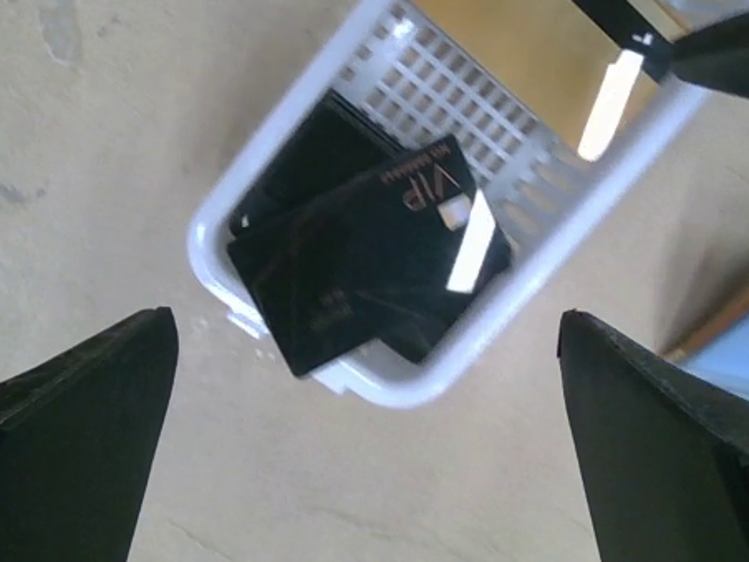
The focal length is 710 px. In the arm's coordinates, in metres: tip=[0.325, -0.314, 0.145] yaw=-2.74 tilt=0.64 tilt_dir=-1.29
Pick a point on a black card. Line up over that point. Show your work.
Black card: pixel (368, 267)
Spot straight below the gripper: (350, 223)
Gap right in the picture ≈ 0.006 m
Gap up in the picture ≈ -0.016 m
Picture right, in the arm's axes = (cos(yaw), sin(yaw)) = (cos(-2.74), sin(-2.74)) = (-0.920, -0.391)
Picture up, in the arm's axes = (-sin(yaw), cos(yaw)) = (0.391, -0.920)
Move = gap right × picture right + gap up × picture up = 0.006 × (-0.920, -0.391) + (-0.016) × (0.391, -0.920) = (-0.012, 0.012) m
New position = tip + move = (0.325, -0.314) + (-0.012, 0.012) = (0.313, -0.302) m
Distance to move = √((-0.012)² + 0.012²) = 0.017 m
Lined up before moving (within 0.02 m)? 0.017 < 0.02, so yes
